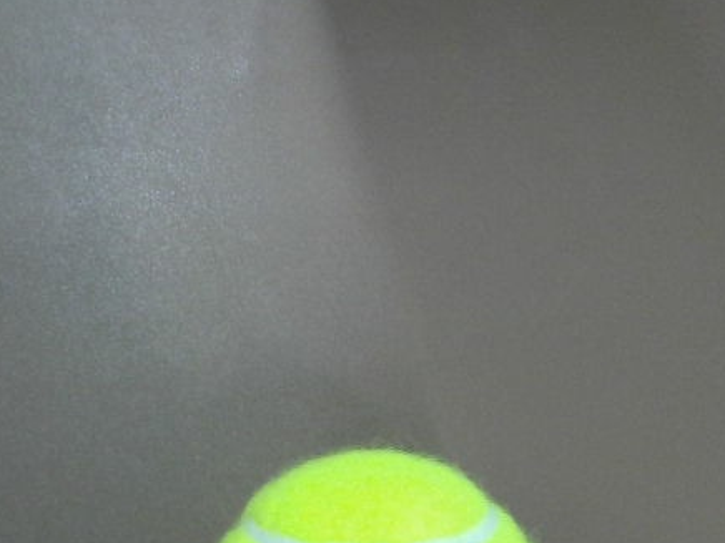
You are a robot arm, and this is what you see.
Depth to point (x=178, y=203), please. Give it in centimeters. approximately 20.4 centimeters
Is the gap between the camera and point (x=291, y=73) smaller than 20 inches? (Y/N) Y
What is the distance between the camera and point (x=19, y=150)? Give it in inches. approximately 7.7 inches
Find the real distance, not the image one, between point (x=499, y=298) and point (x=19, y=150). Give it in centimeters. approximately 13.8 centimeters
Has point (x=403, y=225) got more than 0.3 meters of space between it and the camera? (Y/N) N
